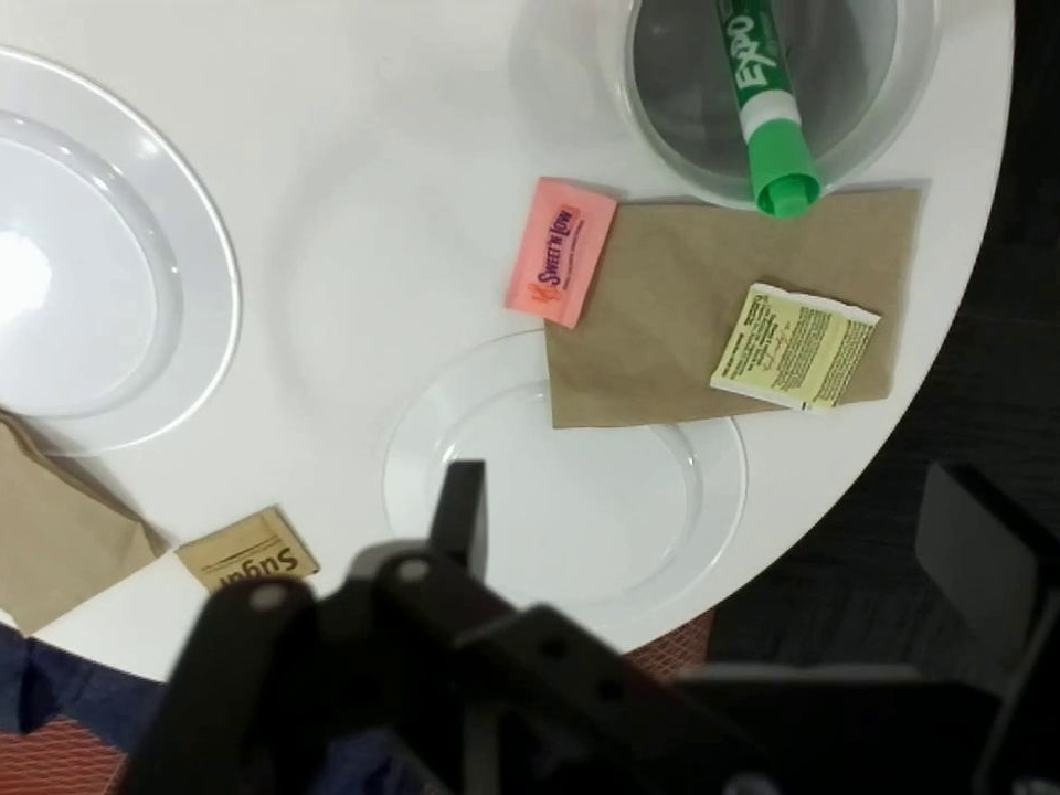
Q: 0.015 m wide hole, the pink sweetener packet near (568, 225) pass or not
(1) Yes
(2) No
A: (2) No
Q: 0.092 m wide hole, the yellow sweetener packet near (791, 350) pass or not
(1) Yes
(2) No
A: (1) Yes
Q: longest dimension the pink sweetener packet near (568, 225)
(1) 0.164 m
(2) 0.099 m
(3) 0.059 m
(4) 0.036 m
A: (3) 0.059 m
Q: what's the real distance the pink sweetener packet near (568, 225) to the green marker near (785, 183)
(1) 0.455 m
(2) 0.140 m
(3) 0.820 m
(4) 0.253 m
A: (2) 0.140 m
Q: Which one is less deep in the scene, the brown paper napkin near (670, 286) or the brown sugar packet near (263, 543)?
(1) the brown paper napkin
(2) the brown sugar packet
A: (1) the brown paper napkin
